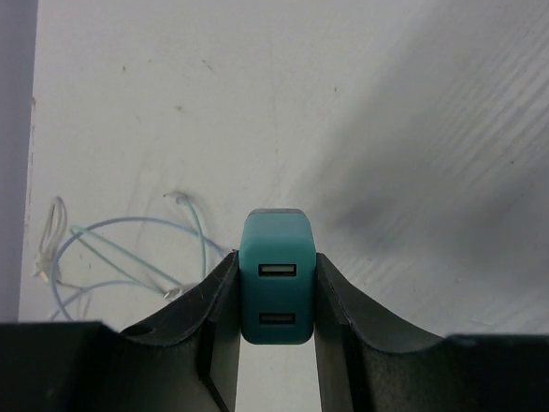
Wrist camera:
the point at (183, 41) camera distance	24.7 centimeters
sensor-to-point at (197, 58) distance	24.0 centimeters
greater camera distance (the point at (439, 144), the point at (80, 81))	the point at (80, 81)
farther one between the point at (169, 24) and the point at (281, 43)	the point at (169, 24)
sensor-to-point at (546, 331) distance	13.3 centimeters
